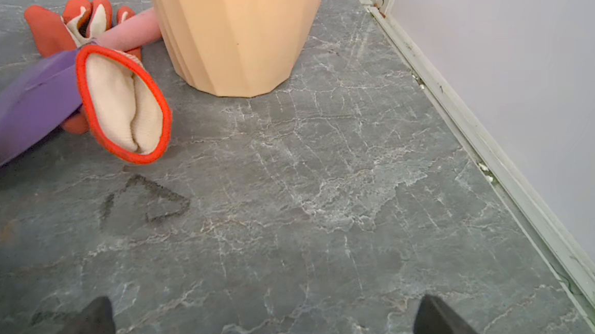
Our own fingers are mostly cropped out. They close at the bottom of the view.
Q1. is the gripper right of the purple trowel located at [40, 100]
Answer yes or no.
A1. Yes.

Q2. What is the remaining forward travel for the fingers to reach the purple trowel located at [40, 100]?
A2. 13.5 cm.

